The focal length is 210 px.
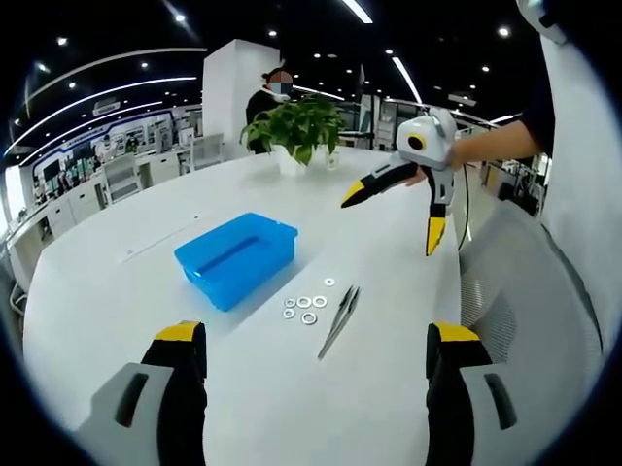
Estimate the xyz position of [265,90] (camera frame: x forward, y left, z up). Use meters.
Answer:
(1.362, 0.406, 1.181)

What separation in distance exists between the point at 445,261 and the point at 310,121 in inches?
23.08

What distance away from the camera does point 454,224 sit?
48.9 cm

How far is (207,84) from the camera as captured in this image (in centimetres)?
259.8

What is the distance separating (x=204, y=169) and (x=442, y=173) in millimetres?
1108

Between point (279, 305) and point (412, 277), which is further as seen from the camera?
point (412, 277)

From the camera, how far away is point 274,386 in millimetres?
160

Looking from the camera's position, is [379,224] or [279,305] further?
[379,224]

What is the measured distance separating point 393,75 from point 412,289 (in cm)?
558.7

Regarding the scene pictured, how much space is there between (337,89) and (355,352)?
19.308 feet

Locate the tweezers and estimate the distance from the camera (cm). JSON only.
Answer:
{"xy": [340, 319], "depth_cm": 24.0}

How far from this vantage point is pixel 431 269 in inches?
12.73

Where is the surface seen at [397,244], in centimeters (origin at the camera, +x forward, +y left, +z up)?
(39.6, -17.0, -2.2)

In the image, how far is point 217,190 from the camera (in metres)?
0.651

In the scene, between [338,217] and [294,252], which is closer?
[294,252]

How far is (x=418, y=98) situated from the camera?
4245 mm

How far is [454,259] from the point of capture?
347mm

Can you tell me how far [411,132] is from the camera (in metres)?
0.228
